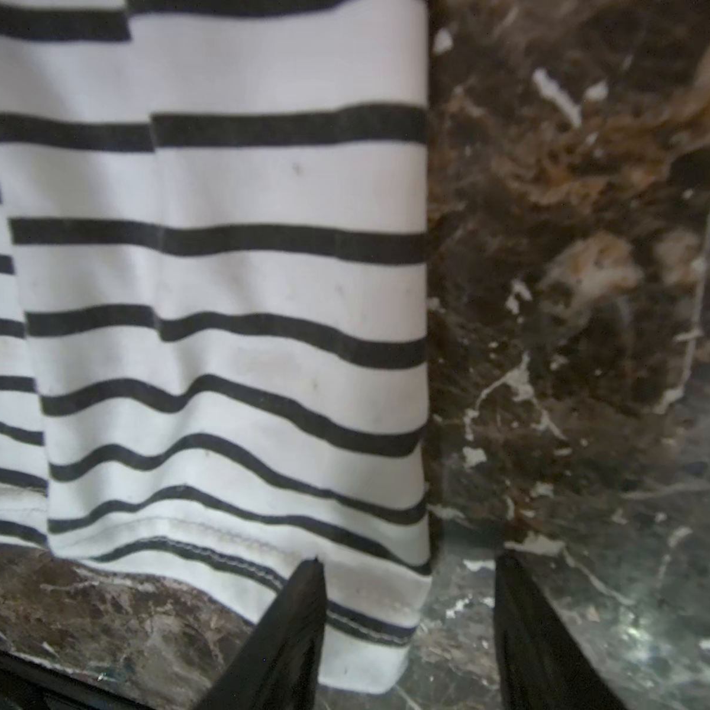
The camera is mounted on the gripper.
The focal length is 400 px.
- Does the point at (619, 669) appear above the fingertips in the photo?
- no
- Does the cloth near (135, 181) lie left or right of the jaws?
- left
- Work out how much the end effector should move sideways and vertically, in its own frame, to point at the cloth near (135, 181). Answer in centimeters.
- left: 5.8 centimeters; up: 8.1 centimeters
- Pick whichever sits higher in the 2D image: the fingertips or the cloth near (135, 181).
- the cloth near (135, 181)
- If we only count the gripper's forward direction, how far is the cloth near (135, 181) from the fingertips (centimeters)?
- 2.7 centimeters
